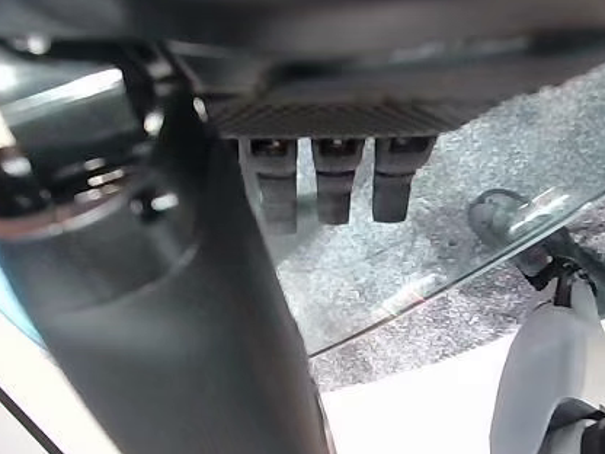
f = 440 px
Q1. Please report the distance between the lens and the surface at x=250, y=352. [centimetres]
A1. 6.4 centimetres.

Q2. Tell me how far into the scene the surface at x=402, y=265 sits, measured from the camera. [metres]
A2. 0.227 metres.

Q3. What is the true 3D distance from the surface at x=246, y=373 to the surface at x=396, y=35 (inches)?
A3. 1.9 inches.

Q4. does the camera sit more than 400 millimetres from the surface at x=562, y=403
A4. No.

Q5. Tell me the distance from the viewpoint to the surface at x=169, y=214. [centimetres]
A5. 5.2 centimetres.

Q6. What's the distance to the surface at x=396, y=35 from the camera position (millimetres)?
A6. 48 millimetres.

